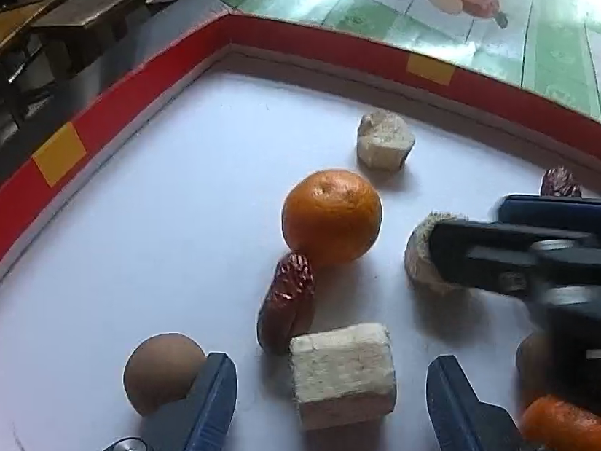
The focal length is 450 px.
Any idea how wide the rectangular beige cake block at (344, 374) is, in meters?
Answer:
Probably around 0.025 meters.
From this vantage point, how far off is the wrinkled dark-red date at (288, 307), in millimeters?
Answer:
Close to 131 millimeters.
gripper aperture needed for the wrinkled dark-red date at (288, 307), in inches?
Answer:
Just about 0.6 inches.
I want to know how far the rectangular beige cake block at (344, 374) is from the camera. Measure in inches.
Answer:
It's about 4.4 inches away.
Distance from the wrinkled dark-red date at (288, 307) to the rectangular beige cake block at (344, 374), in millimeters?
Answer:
Estimated: 29 millimeters.
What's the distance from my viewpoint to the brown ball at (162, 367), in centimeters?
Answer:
11.6 centimeters or so.
